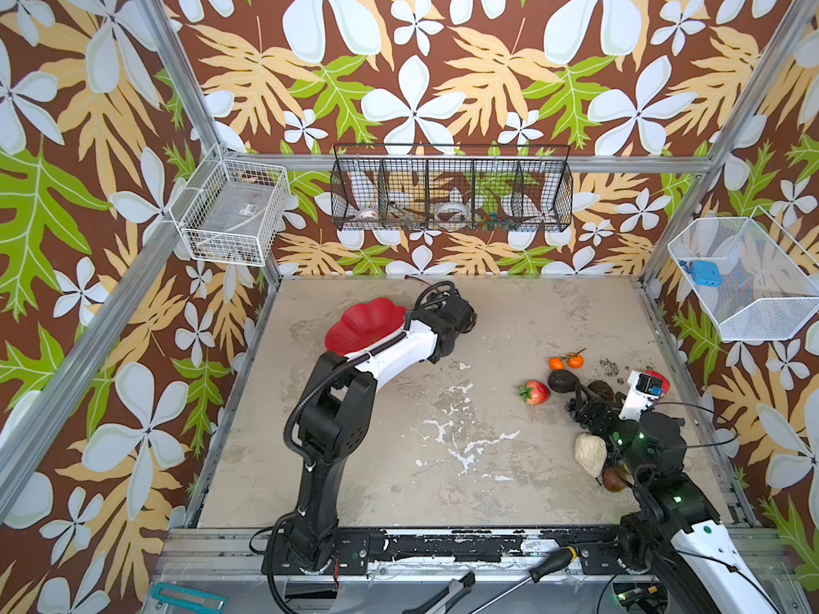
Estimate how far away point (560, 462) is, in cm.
87.2
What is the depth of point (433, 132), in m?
0.900
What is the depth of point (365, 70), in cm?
79.7
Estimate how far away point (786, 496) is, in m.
0.754
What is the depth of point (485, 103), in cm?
85.1
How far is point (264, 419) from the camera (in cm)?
93.1
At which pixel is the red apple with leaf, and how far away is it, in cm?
(533, 393), 93.1 cm
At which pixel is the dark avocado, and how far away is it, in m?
(562, 381), 0.943 m
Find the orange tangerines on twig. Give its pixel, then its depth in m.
(575, 360), 1.012 m
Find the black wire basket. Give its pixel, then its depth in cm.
(486, 189), 99.3 cm
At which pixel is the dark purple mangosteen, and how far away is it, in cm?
(601, 387), 93.2 cm
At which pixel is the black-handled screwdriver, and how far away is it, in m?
(552, 564), 0.730 m
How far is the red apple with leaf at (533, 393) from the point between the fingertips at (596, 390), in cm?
16.4
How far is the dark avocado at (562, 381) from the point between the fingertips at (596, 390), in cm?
14.2
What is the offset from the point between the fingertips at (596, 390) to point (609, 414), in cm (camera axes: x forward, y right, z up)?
-10.8, -2.0, -2.3
